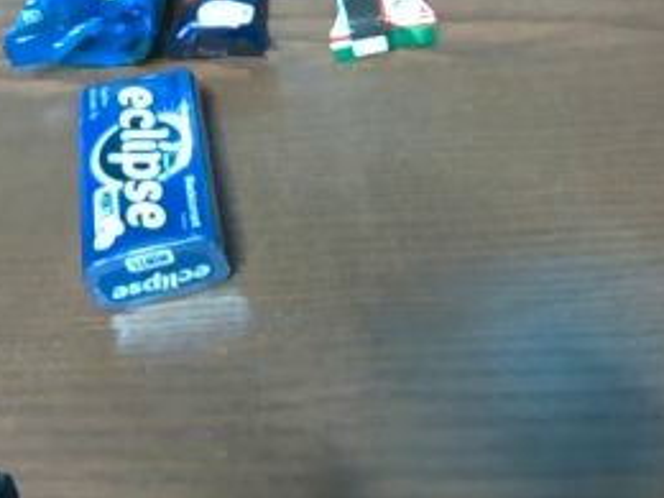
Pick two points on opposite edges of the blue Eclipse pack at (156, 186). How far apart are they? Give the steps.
Physical size ≈ 3.7 cm
Edges: (83, 199), (209, 177)
Size in the image = √((209 − 83)² + (199 − 177)²) = 128 px
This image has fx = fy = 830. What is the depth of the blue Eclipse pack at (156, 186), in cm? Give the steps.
Depth = focal length × physical size / size in the image = 830 × 3.7 / 128 = 24.0 cm
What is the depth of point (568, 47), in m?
0.307
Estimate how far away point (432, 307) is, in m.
0.243
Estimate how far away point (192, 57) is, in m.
0.311
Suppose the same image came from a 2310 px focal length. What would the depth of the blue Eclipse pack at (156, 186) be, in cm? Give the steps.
Depth = focal length × physical size / size in the image = 2310 × 3.7 / 128 = 66.8 cm
